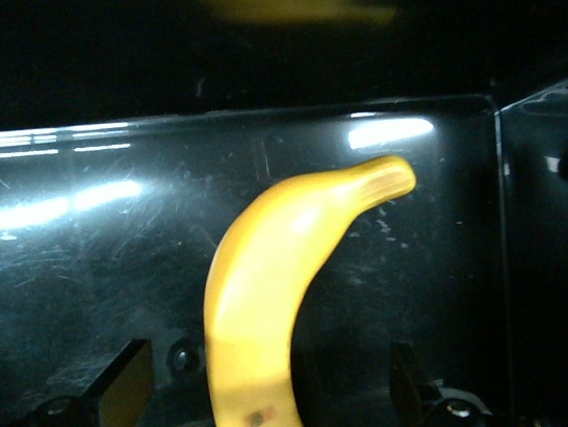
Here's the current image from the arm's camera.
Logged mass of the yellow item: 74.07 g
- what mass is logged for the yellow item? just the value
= 74.07 g
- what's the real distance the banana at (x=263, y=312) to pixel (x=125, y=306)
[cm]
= 7.4
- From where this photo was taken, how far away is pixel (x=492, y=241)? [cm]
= 18.2
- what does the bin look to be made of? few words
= glossy black plastic, by the look
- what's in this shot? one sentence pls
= A shiny yellow banana, probably a fake one, lies in a scuffed black bin with dark gripper fingers at the bottom edge.
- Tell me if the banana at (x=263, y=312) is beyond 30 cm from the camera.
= No
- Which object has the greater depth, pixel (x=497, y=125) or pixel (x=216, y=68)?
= pixel (x=497, y=125)
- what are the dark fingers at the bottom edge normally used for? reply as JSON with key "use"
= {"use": "gripping and picking up objects"}
